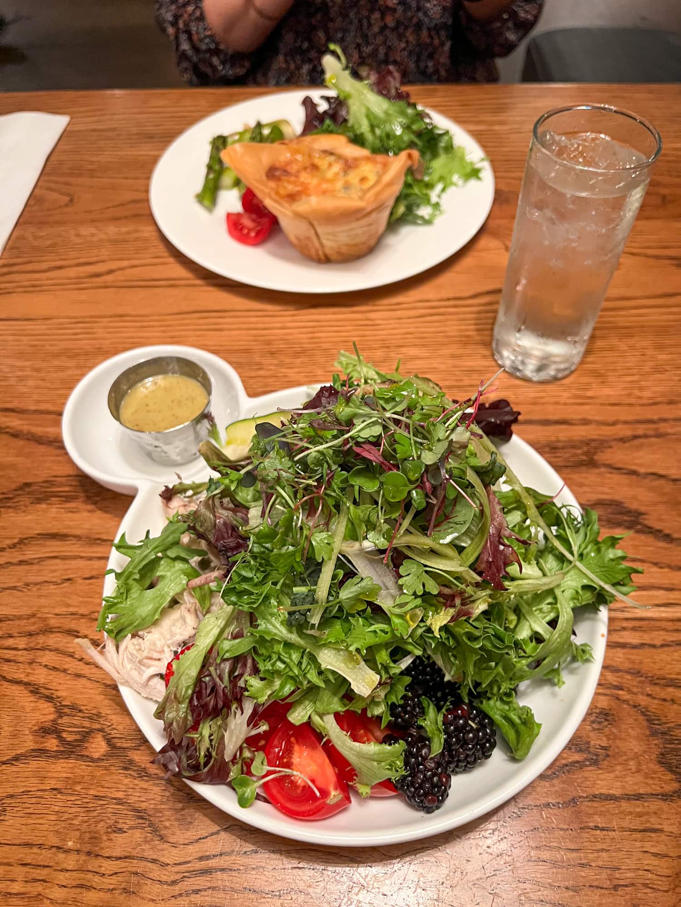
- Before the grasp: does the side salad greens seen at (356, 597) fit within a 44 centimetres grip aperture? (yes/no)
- yes
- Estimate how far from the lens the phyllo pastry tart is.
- 58.9 centimetres
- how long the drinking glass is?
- 15.7 centimetres
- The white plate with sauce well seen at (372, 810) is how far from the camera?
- 36.6 centimetres
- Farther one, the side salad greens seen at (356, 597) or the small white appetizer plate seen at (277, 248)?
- the small white appetizer plate
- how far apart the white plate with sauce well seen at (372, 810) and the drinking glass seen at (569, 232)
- 31.4 centimetres
